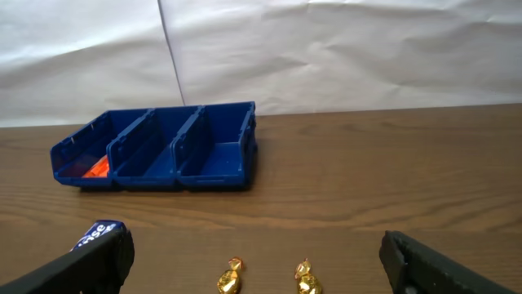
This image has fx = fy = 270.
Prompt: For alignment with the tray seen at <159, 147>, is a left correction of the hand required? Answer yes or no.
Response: Yes.

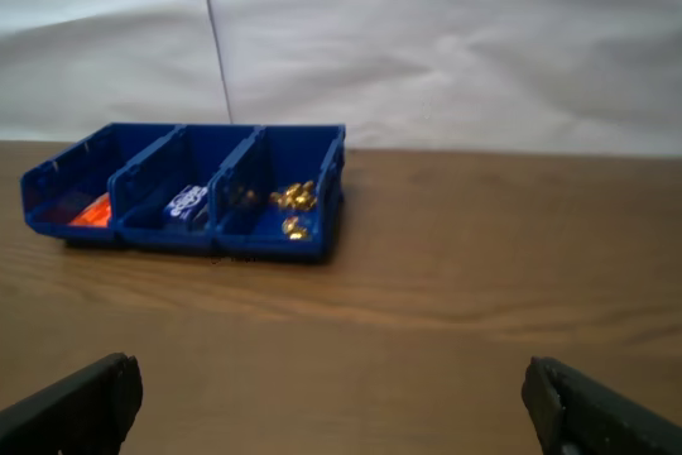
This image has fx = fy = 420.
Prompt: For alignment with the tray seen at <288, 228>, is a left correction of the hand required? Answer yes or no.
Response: Yes.

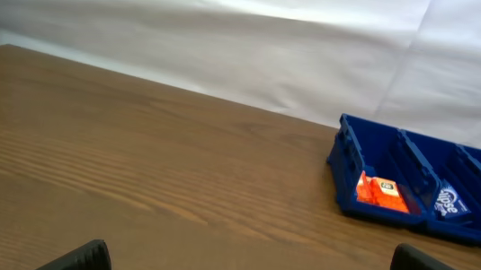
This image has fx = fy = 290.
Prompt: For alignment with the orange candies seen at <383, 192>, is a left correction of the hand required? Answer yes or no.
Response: No.

